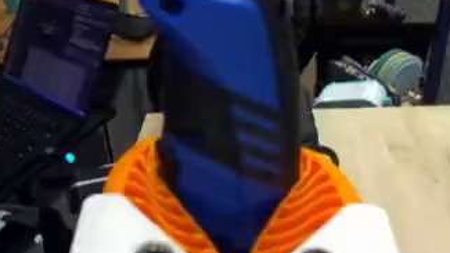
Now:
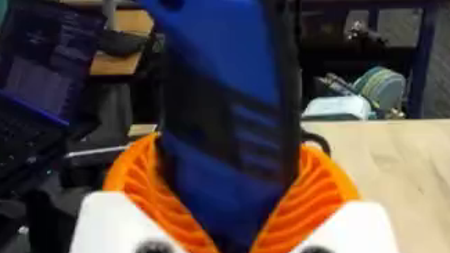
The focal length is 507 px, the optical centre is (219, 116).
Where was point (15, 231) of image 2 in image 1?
[32, 240]
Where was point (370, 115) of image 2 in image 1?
[385, 101]
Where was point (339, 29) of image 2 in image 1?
[357, 5]
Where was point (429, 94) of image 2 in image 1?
[449, 69]
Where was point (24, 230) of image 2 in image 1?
[39, 239]
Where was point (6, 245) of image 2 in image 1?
out of view
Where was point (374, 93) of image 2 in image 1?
[390, 77]
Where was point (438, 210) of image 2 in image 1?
out of view
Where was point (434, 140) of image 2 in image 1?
out of view
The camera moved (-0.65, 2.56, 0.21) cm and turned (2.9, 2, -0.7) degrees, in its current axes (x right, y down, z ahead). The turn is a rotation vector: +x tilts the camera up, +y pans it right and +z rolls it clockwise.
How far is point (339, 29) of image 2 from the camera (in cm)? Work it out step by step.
Match in image 1: (357, 5)
Lens distortion: small
Corrected for the turn = (357, 5) rotated by (-2.9, -2, 0.7) degrees = (338, 34)
Parallax in y = 34 - 29 = 5 px, too small to triangulate
Estimated depth ~ 253.7 cm
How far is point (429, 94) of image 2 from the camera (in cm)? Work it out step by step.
Match in image 1: (449, 69)
Lens distortion: small
Corrected for the turn = (449, 69) rotated by (-2.9, -2, 0.7) degrees = (428, 98)
Parallax in y = 98 - 94 = 4 px, too small to triangulate
Estimated depth ~ 279.4 cm
